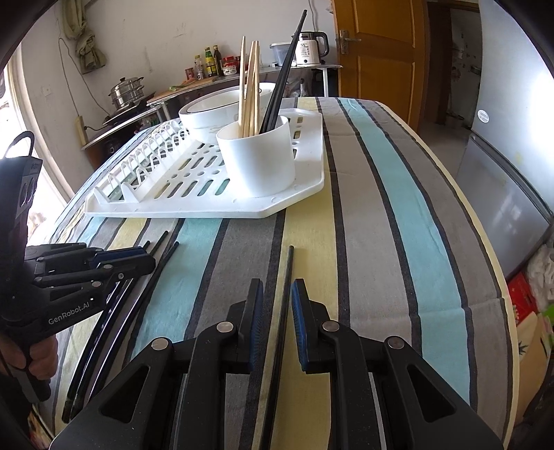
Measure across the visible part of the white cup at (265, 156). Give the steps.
Actual size ≈ 6.2 cm
Edge pixels: (224, 162), (292, 153)
Size in the image = √((292 - 224)² + (162 - 153)²) = 69 px
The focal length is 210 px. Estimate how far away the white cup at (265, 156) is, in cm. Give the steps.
Depth = focal length × actual size / size in the image = 210 × 6.2 / 69 = 18.9 cm
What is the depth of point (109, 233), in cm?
21.8
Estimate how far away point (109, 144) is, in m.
1.16
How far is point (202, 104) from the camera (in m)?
0.29
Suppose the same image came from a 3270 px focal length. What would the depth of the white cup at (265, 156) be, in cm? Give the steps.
Depth = focal length × actual size / size in the image = 3270 × 6.2 / 69 = 293.8 cm
